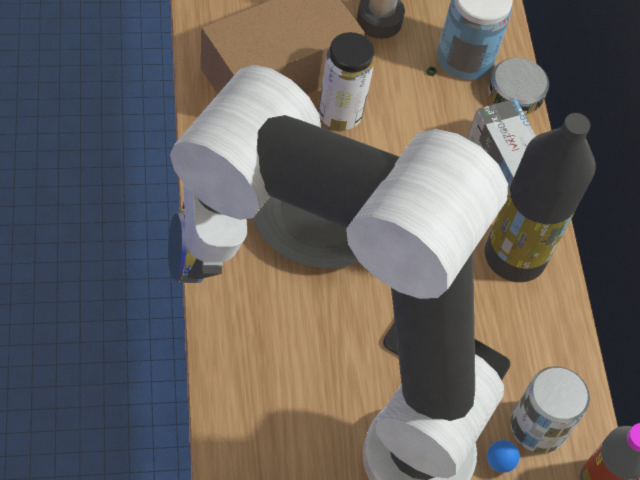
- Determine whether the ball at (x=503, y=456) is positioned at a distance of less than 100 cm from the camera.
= no
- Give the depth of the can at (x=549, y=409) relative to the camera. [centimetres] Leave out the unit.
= 149
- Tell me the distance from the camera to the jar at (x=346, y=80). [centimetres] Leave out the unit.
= 169
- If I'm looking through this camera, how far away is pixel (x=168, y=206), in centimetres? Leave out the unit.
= 279
